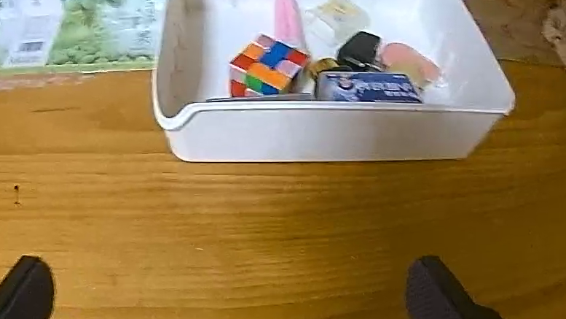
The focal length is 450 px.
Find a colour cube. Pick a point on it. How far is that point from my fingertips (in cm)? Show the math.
Where the fingertips would meet: at (223, 251), depth ≈ 13.1 cm
Colour cube: at (266, 66), depth ≈ 39.5 cm
Ahead = object depth − fingertip depth = 39.5 − 13.1 = 26.4 cm
Right of the fingertips ≈ 3.8 cm
Down from the fingertips ≈ -9.5 cm
Total distance = √(ahead² + right² + down²) = √(26.4² + 3.8² + (-9.5)²) = 28.3 cm
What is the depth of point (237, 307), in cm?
31.7
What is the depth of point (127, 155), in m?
0.402
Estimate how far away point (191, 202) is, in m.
0.373
